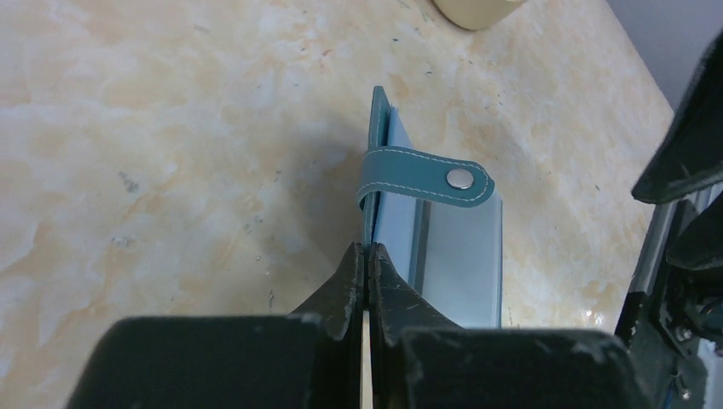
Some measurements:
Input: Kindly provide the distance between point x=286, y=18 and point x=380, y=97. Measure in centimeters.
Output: 9.7
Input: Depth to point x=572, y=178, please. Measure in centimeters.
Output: 34.2
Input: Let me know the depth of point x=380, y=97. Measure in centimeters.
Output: 17.2
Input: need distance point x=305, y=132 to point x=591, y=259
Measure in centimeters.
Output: 27.7
